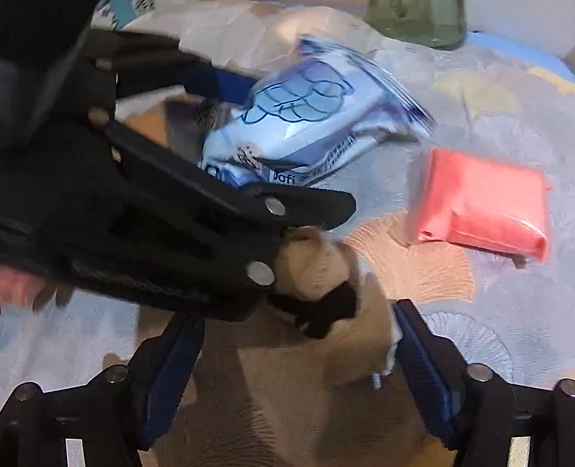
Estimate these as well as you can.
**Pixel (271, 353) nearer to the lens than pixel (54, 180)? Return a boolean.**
False

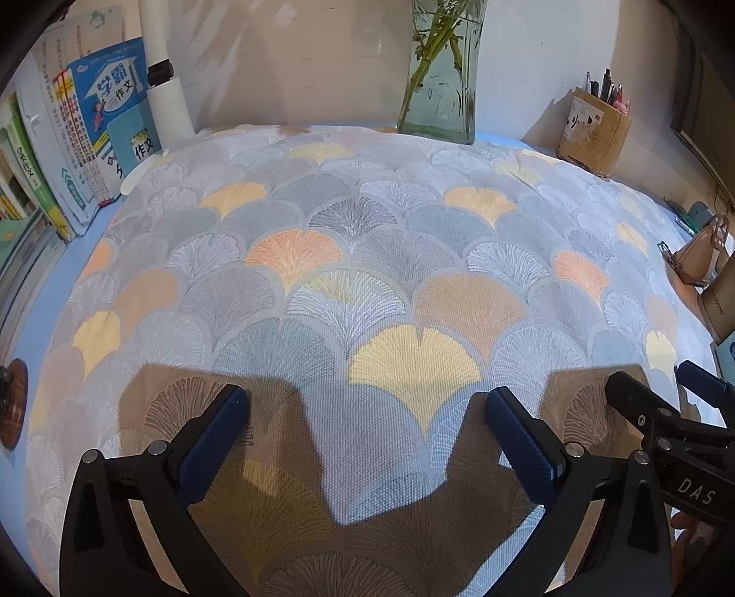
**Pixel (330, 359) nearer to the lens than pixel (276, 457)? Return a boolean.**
False

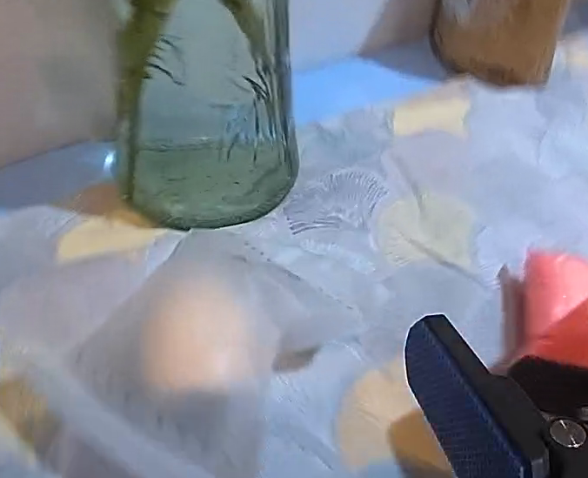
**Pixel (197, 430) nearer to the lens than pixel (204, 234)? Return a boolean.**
True

